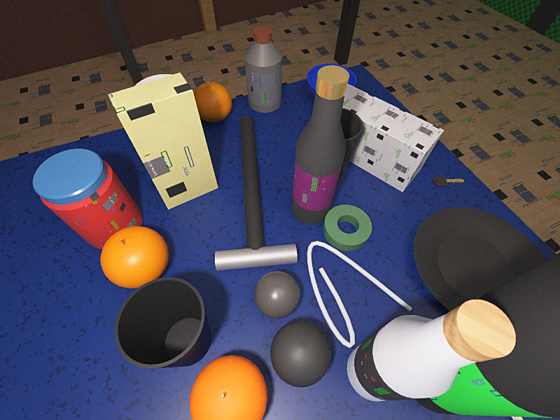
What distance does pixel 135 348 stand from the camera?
29.6 centimetres

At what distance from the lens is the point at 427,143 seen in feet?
1.430

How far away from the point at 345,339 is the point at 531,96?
8.254ft

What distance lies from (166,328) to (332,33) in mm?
2695

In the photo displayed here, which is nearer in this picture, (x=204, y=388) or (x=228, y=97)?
(x=204, y=388)

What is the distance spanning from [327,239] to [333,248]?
0.016 metres

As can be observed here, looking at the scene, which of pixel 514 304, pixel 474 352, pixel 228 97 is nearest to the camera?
pixel 474 352

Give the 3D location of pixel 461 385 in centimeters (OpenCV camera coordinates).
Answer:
(14.8, 14.3, 24.8)

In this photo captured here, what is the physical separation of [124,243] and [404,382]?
32.1 cm

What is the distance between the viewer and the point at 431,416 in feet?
1.097

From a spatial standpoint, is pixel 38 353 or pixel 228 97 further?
pixel 228 97

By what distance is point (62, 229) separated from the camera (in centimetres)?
45.7

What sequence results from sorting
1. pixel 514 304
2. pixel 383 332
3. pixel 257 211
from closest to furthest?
pixel 514 304 → pixel 383 332 → pixel 257 211

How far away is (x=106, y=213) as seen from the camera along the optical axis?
381mm

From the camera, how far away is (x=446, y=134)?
185.1 cm

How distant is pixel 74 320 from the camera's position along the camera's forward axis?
38.6 centimetres

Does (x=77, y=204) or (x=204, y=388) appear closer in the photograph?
(x=204, y=388)

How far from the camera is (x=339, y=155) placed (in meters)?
0.351

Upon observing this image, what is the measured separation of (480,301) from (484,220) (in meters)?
0.345

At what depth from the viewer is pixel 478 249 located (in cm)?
44.2

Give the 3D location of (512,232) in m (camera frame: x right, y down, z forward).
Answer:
(0.338, 0.032, 0.444)

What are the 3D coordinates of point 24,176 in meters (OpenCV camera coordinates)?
(-0.429, -0.057, 0.513)

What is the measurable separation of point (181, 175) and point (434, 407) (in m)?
0.414
